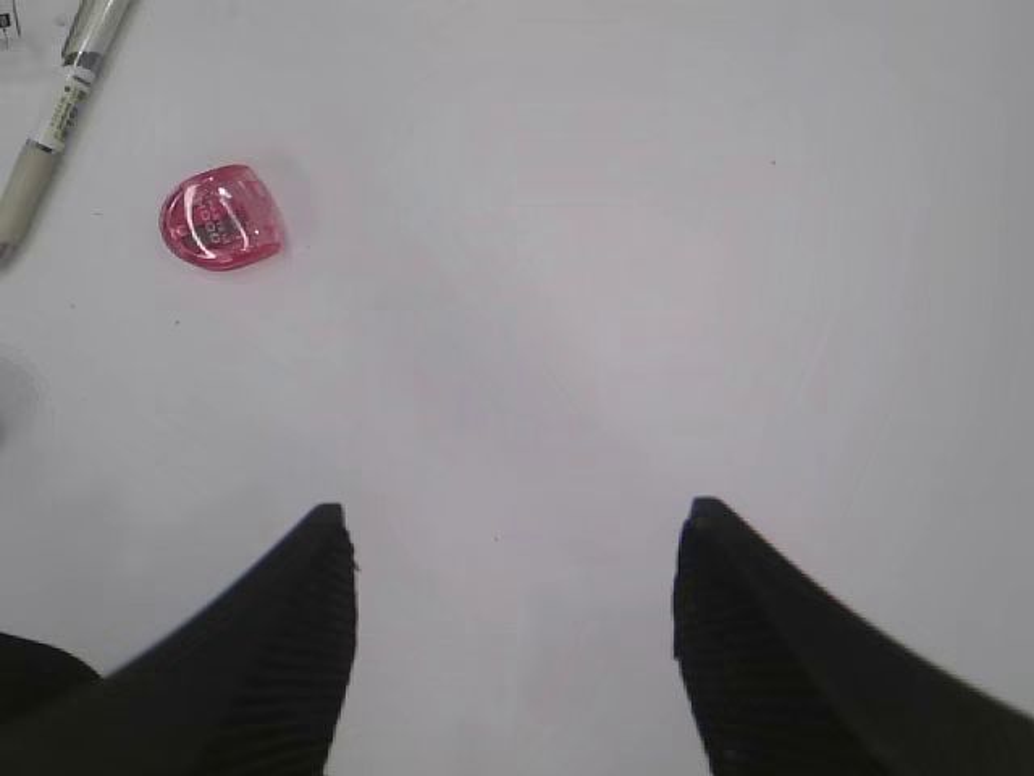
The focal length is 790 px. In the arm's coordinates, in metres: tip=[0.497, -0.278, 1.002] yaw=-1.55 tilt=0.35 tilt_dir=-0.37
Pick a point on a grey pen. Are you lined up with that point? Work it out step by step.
Grey pen: at (23, 178)
Spot straight below the gripper: (432, 363)
Gap right in the picture: about -0.152 m
Gap up in the picture: about 0.073 m
Picture right, in the arm's axes = (cos(yaw), sin(yaw)) = (cos(-1.55), sin(-1.55)) = (0.021, -1.000)
Picture up, in the arm's axes = (-sin(yaw), cos(yaw)) = (1.000, 0.021)
Move = gap right * picture right + gap up * picture up = -0.152 * (0.021, -1.000) + 0.073 * (1.000, 0.021) = (0.070, 0.154) m
New position = tip + move = (0.497, -0.278) + (0.070, 0.154) = (0.567, -0.124) m
Distance to move = sqrt(0.070^2 + 0.154^2) = 0.169 m
Lined up (within 0.02 m)? 0.169 >= 0.02, so no
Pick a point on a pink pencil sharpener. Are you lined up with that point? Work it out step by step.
Pink pencil sharpener: at (220, 219)
Spot straight below the gripper: (432, 363)
Gap right in the picture: about -0.081 m
Gap up in the picture: about 0.059 m
Picture right, in the arm's axes = (cos(yaw), sin(yaw)) = (cos(-1.55), sin(-1.55)) = (0.021, -1.000)
Picture up, in the arm's axes = (-sin(yaw), cos(yaw)) = (1.000, 0.021)
Move = gap right * picture right + gap up * picture up = -0.081 * (0.021, -1.000) + 0.059 * (1.000, 0.021) = (0.057, 0.082) m
New position = tip + move = (0.497, -0.278) + (0.057, 0.082) = (0.554, -0.196) m
Distance to move = sqrt(0.057^2 + 0.082^2) = 0.100 m
Lined up (within 0.02 m)? 0.100 >= 0.02, so no
